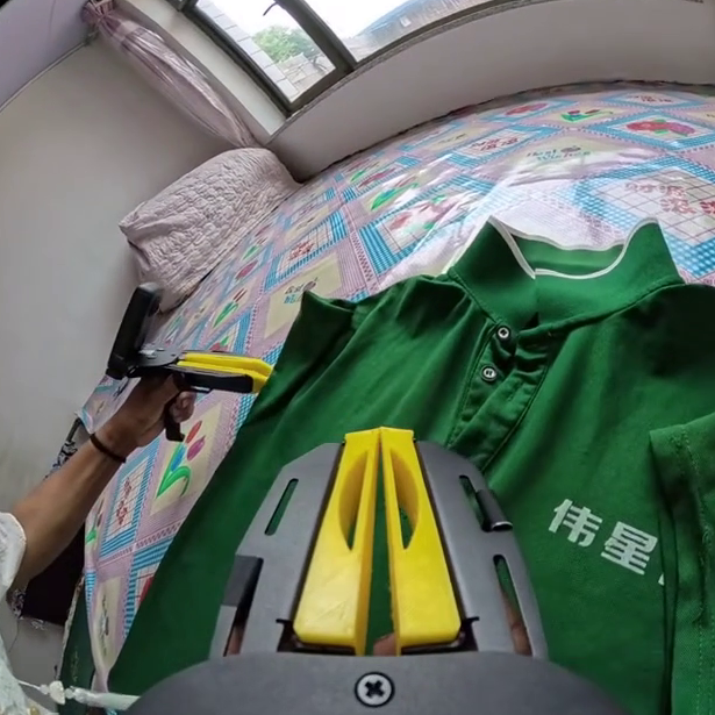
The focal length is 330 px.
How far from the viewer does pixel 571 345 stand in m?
0.21

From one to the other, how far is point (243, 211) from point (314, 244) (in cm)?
139.8

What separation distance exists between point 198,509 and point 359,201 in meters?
0.86

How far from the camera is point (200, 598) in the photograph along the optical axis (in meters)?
0.27

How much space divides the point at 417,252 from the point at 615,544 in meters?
0.45

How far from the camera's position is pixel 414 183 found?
2.492ft

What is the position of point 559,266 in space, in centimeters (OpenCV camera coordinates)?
(19.5, -10.0, 28.6)

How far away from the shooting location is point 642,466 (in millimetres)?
142

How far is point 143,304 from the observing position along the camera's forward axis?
1.038 feet

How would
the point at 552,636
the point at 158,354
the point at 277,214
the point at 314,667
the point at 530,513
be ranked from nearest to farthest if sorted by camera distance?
the point at 314,667
the point at 552,636
the point at 530,513
the point at 158,354
the point at 277,214

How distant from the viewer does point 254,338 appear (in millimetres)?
649

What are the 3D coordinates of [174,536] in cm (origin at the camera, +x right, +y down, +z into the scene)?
(-25.4, 22.3, 35.8)

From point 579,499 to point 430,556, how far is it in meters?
0.15

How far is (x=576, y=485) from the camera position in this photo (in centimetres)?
16.0

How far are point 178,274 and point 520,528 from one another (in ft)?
6.90

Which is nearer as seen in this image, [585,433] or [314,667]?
[314,667]

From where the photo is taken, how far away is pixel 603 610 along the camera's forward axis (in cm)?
10.3

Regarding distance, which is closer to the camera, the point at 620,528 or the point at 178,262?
the point at 620,528

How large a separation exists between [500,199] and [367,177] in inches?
30.31

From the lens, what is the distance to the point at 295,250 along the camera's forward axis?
918 millimetres

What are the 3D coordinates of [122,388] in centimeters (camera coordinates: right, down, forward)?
(-134.2, 10.2, 161.6)

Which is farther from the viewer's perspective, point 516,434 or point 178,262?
point 178,262

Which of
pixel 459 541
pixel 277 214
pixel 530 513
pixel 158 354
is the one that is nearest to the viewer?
pixel 459 541
